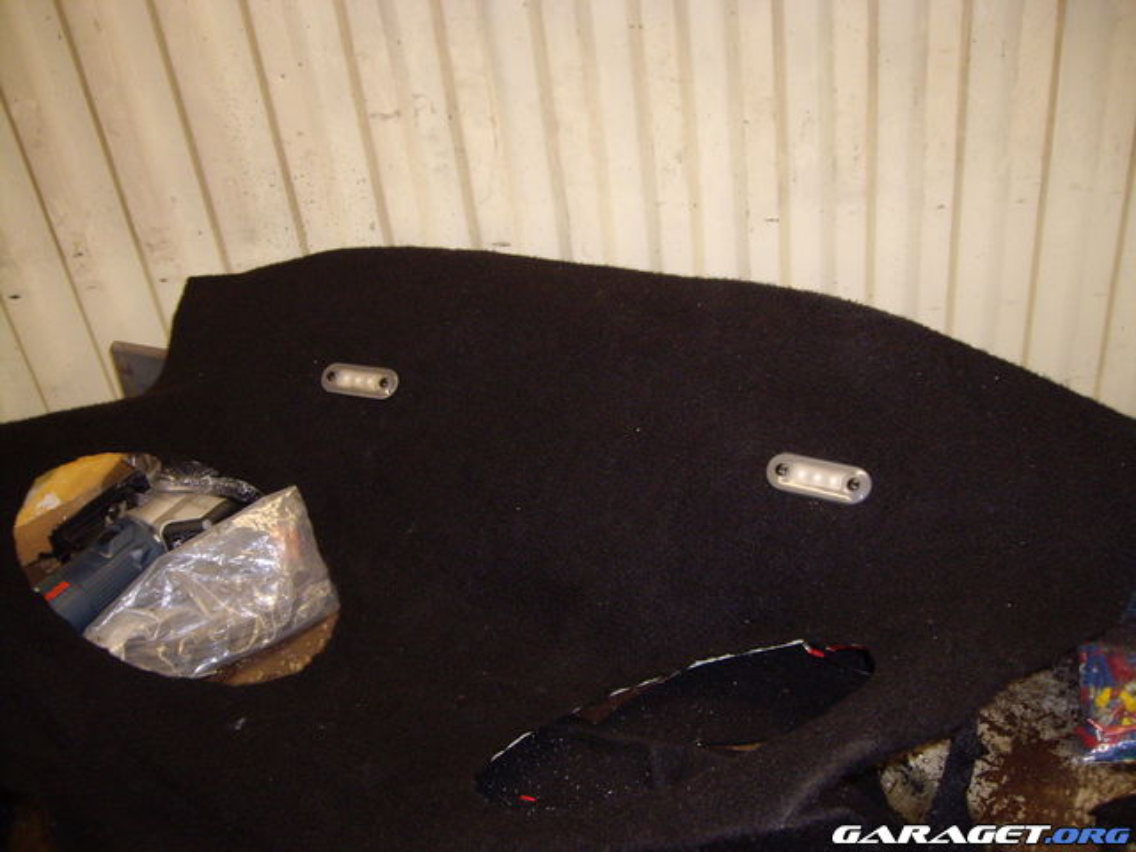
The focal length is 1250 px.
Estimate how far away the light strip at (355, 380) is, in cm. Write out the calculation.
Opposite edges: (320, 377), (398, 386)
Real size ≈ 7.1 cm
Size in the image = sqrt((398 - 320)^2 + (386 - 377)^2) = 79 px
Depth = focal length * real size / size in the image = 1250 * 7.1 / 79 = 112.3 cm
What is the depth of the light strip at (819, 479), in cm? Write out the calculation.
Opposite edges: (765, 468), (872, 489)
Real size ≈ 8.3 cm
Size in the image = sqrt((872 - 765)^2 + (489 - 468)^2) = 109 px
Depth = focal length * real size / size in the image = 1250 * 8.3 / 109 = 95.2 cm
